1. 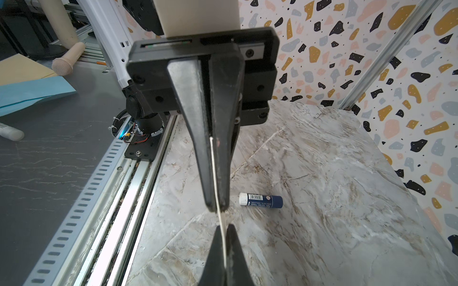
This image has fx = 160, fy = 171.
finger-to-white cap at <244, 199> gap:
0.28 meters
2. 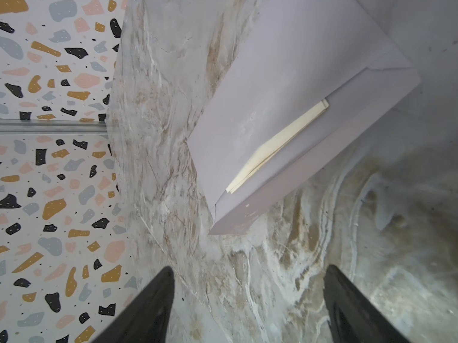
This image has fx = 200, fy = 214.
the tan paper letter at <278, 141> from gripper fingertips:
0.10 meters
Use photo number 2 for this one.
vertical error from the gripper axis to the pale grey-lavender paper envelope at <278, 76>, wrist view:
Up by 0.07 meters
